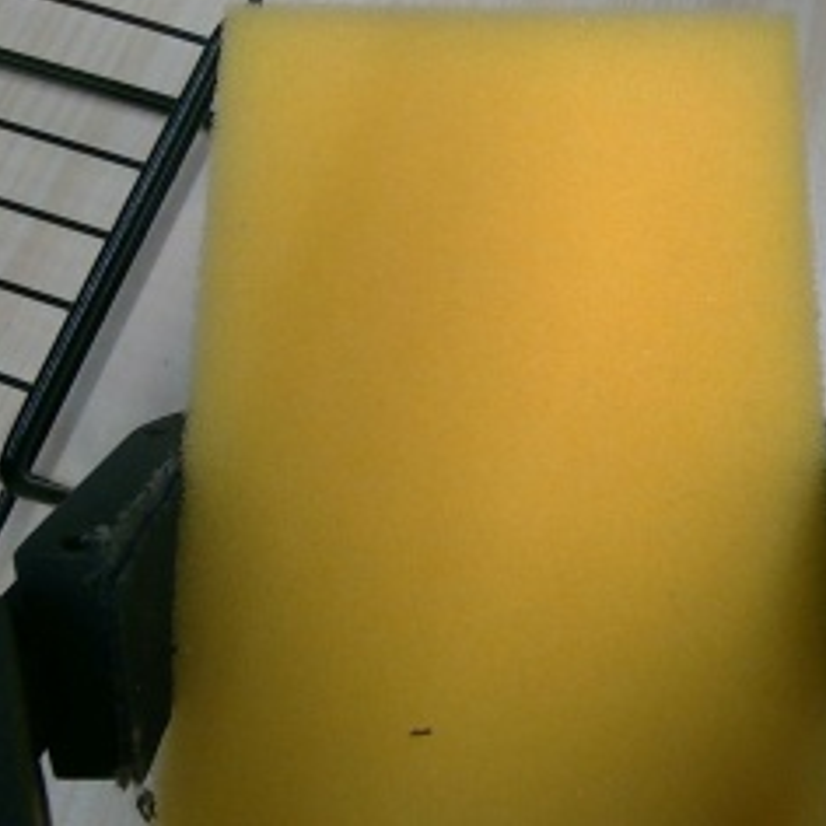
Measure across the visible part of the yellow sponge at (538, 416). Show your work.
Real size ≈ 6.9 cm
Edges: (190, 416), (820, 416)
Size in the image = 820 − 190 = 630 px
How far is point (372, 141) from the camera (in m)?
0.083
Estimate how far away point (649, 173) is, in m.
0.083
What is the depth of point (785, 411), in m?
0.081
